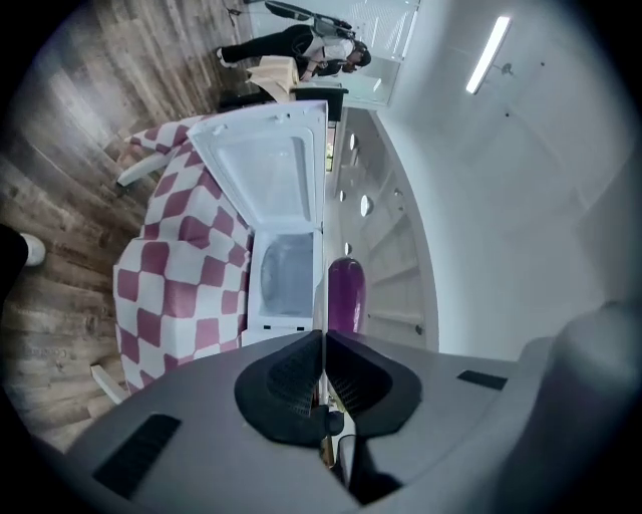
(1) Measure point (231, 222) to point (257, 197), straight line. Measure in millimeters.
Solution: 99 mm
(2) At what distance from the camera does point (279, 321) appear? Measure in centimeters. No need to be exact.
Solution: 42 cm
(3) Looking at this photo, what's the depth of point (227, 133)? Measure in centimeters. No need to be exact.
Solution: 18 cm
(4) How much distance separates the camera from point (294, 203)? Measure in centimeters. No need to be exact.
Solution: 38 cm
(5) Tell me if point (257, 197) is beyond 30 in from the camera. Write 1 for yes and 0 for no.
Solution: 0
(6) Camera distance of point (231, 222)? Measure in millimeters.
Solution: 363 mm
